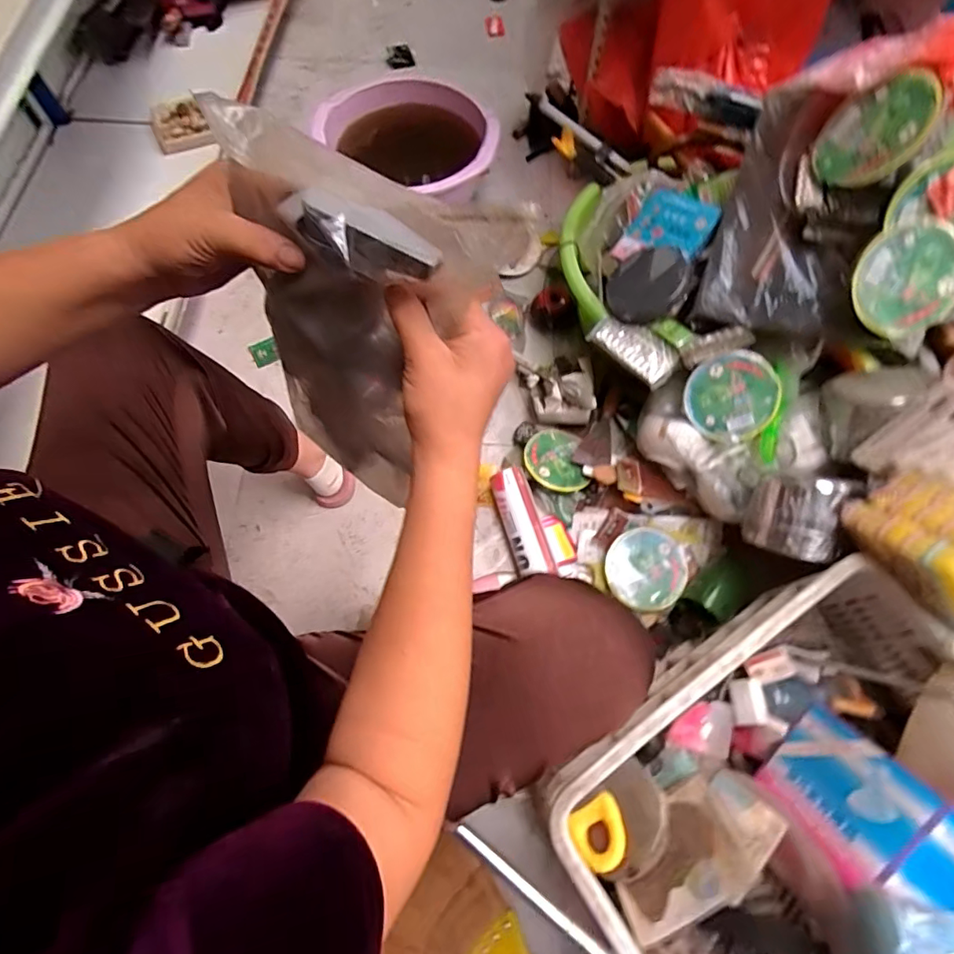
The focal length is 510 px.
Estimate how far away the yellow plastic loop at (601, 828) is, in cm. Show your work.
Opposite edges: (584, 803), (618, 869)
Physical size: about 8.6 cm
Size in the image = sqrt((618 - 584)^2 + (869 - 803)^2) = 74 px
Depth = focal length * physical size / size in the image = 510 * 8.6 / 74 = 59.3 cm
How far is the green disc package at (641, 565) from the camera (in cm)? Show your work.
Opposite edges: (646, 526), (646, 614)
Physical size: about 15.2 cm
Size in the image = 614 - 526 = 88 px
Depth = focal length * physical size / size in the image = 510 * 15.2 / 88 = 88.1 cm
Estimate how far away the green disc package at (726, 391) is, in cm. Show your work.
Opposite edges: (682, 395), (782, 395)
Physical size: about 16.1 cm
Size in the image = 782 - 682 = 100 px
Depth = focal length * physical size / size in the image = 510 * 16.1 / 100 = 82.1 cm
